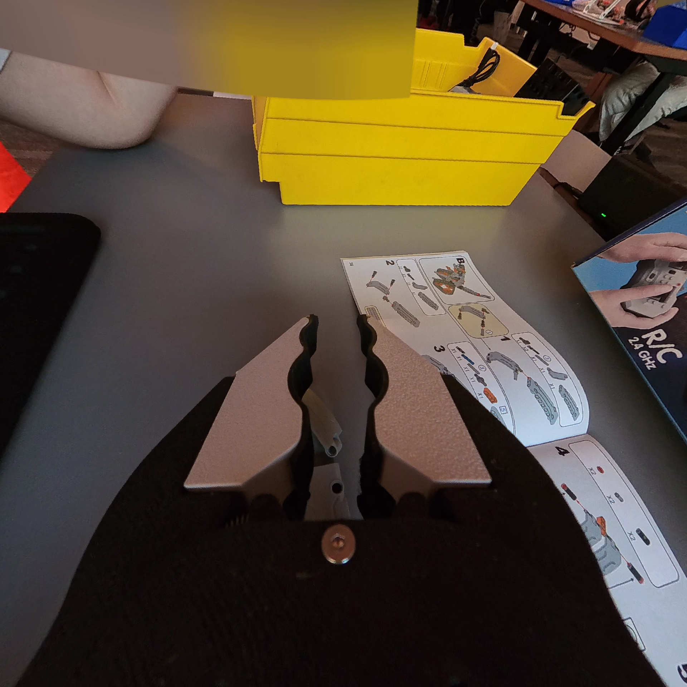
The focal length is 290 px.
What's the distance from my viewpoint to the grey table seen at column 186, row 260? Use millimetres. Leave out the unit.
232
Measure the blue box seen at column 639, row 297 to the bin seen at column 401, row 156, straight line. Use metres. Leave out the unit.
0.215
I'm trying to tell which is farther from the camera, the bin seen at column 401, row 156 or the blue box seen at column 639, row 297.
bin
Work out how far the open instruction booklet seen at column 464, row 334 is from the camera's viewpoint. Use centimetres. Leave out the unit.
20.9
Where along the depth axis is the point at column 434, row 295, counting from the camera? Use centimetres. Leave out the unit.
24.0
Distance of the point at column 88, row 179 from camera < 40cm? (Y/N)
Y
